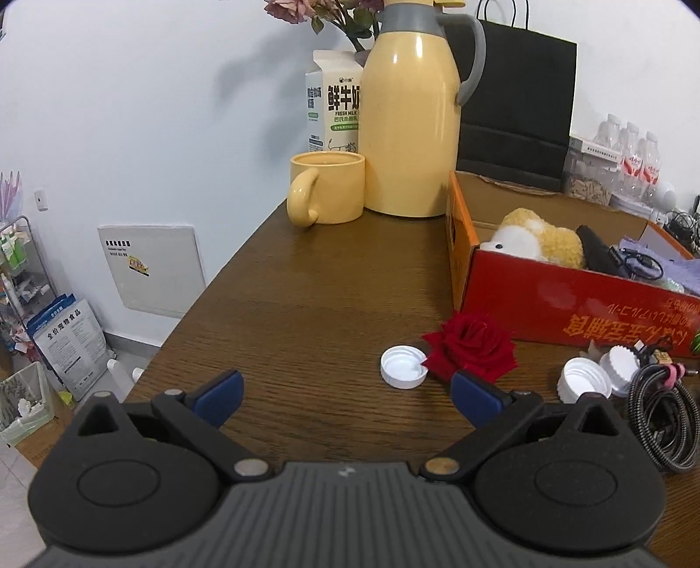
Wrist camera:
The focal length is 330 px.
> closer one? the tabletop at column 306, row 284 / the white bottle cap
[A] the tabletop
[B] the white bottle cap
B
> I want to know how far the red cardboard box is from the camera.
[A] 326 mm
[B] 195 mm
B
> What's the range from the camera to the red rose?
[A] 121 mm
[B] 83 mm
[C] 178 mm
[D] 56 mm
C
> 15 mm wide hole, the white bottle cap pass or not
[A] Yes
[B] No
B
